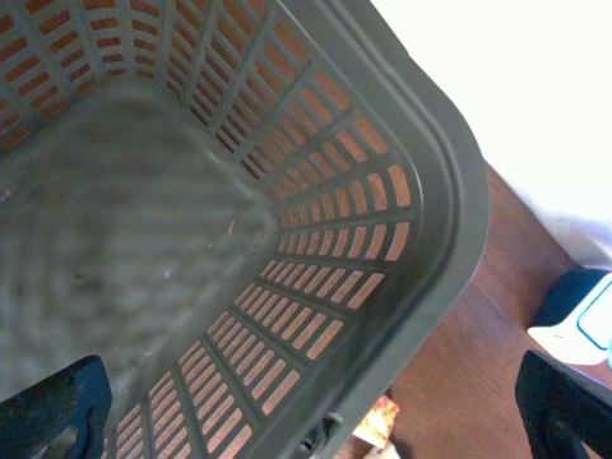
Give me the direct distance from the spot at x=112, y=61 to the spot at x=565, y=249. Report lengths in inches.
Roughly 25.1 in
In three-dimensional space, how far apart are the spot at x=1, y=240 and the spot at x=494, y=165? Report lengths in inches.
Roughly 22.9 in
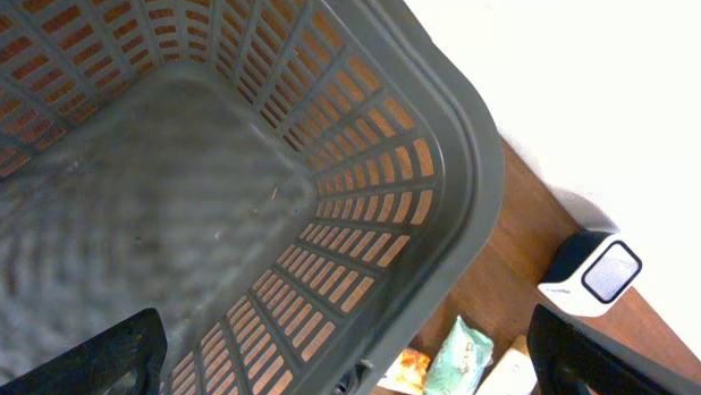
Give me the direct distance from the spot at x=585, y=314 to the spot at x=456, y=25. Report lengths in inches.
Roughly 18.5 in
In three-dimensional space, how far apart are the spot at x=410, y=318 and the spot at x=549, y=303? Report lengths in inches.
Roughly 19.9 in
